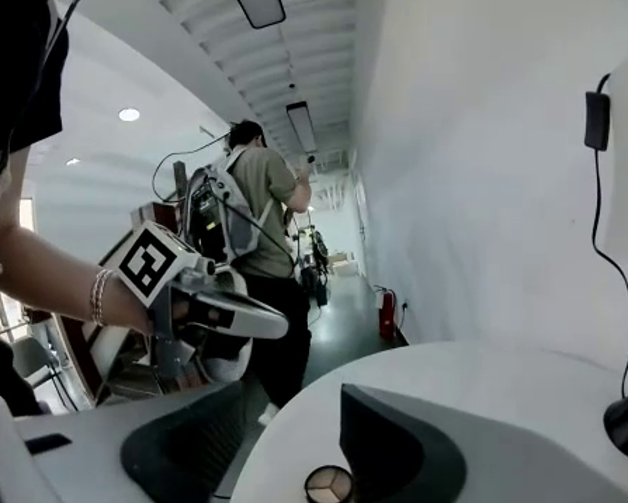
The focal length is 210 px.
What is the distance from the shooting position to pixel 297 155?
4092mm

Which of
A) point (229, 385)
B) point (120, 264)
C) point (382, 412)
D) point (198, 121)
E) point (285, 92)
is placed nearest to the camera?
point (382, 412)

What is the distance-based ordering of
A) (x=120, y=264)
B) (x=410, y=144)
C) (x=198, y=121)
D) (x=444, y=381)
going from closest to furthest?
(x=120, y=264), (x=444, y=381), (x=410, y=144), (x=198, y=121)

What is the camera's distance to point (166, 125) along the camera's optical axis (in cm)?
253.1

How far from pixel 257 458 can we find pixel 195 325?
184 millimetres

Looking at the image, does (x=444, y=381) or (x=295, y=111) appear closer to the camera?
(x=444, y=381)

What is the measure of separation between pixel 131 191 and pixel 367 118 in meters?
2.76

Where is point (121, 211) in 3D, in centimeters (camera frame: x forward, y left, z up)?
(186.9, 217.8, 53.6)

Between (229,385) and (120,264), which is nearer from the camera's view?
(229,385)

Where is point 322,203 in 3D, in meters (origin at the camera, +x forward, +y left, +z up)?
(5.147, -0.211, 1.186)

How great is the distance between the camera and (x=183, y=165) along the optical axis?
2900 mm

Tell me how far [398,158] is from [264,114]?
2.03m

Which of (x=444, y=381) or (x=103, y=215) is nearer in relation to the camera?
(x=444, y=381)

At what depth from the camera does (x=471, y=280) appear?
0.67m

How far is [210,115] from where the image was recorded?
3508 mm

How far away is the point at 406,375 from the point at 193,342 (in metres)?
0.33

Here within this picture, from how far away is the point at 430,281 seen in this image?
1052 millimetres

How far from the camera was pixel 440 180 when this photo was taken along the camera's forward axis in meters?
0.83

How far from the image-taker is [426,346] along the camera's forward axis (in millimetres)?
370

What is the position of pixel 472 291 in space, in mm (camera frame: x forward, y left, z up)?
(660, -574, -127)

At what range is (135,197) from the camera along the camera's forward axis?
82.32 inches

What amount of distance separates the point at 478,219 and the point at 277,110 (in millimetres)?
2720

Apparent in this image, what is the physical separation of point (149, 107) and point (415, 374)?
3799 millimetres
